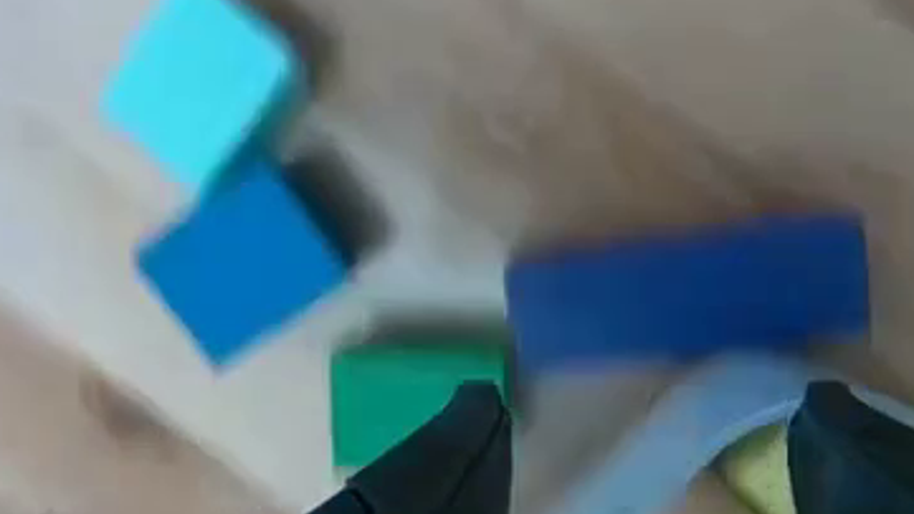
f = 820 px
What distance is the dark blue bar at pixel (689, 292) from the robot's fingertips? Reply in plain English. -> approx 2.5 inches
